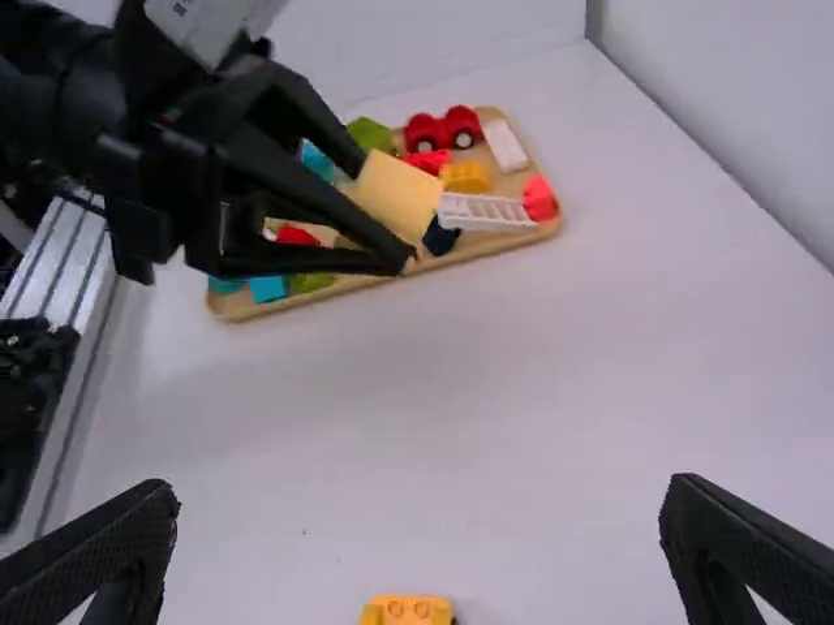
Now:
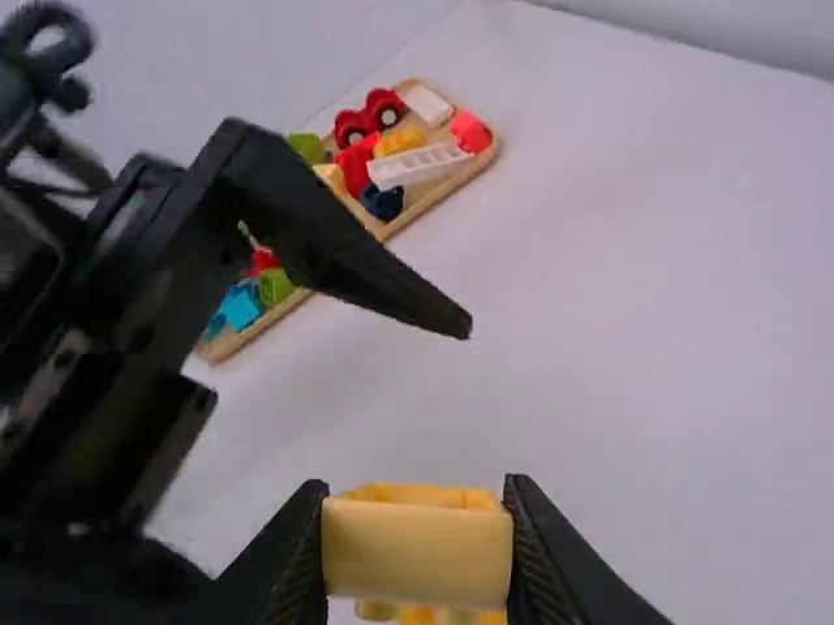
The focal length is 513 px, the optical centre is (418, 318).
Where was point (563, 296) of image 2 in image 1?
[579, 403]
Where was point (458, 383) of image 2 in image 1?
[461, 447]
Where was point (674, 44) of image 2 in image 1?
[747, 197]
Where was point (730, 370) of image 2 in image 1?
hidden
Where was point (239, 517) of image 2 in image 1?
[218, 492]
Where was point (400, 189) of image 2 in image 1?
[458, 231]
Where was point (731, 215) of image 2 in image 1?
[745, 392]
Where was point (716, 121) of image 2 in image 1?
[760, 294]
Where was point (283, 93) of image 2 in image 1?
[366, 64]
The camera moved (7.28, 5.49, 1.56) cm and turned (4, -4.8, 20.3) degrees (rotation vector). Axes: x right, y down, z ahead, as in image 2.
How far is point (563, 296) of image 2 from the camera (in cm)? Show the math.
Match in image 1: (579, 403)
Lens distortion: small
With the camera's turn undone = (579, 403) rotated by (-4, 4.8, -20.3) degrees = (656, 371)
Shift in x = 656 - 563 = 93 px
Pixels from centre = 656 - 418 = 238 px
Depth = (focal length * move right - pixels from centre * move ahead) / shift = (513 * 7.28 - 238 * 1.56) / 93 = (3734.64 - 371.28) / 93 = 3363.36 / 93 = 36.2 cm
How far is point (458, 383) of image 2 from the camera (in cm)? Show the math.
Match in image 1: (461, 447)
Lens distortion: small
With the camera's turn undone = (461, 447) rotated by (-4, 4.8, -20.3) degrees = (555, 456)
Shift in x = 555 - 458 = 97 px
Pixels from centre = 555 - 418 = 137 px
Depth = (focal length * move right - pixels from centre * move ahead) / shift = (513 * 7.28 - 137 * 1.56) / 97 = (3734.64 - 213.72) / 97 = 3520.92 / 97 = 36.3 cm
